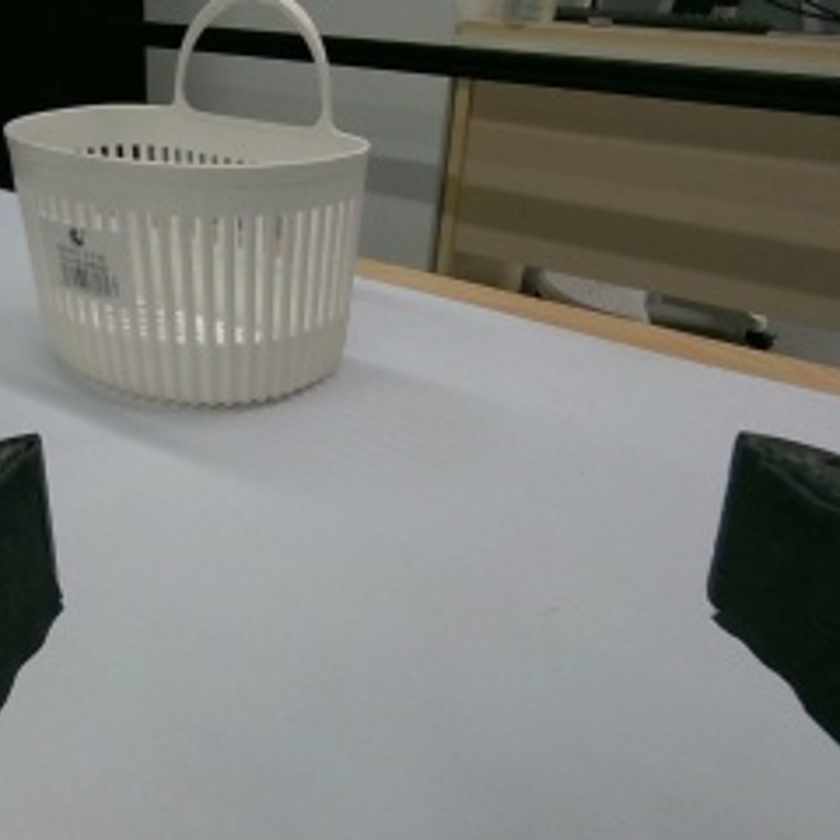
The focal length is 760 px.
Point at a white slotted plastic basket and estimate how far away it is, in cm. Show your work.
Pixel: (183, 264)
Edges: (30, 245), (366, 174)
Size in pixels = sqrt((366 - 30)^2 + (245 - 174)^2) = 343 px
True size ≈ 14.0 cm
Distance = focal length * true size / size in pixels = 760 * 14.0 / 343 = 31.0 cm
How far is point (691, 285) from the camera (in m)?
1.336
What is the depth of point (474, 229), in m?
1.503
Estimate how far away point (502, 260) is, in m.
1.508
